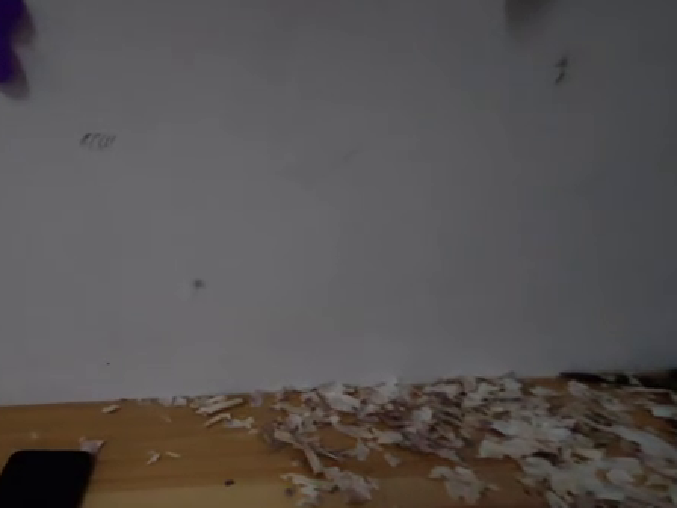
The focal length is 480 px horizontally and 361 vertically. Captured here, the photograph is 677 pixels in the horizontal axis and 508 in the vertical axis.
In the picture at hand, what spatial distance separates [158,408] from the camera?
1.516 ft

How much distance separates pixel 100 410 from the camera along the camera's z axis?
444 millimetres

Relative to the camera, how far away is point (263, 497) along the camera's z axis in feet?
1.206

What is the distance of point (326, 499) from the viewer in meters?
0.377

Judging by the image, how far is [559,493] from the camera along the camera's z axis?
1.412ft

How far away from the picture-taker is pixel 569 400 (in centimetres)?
58.0

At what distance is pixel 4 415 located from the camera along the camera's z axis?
411 millimetres

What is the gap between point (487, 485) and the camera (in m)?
0.427
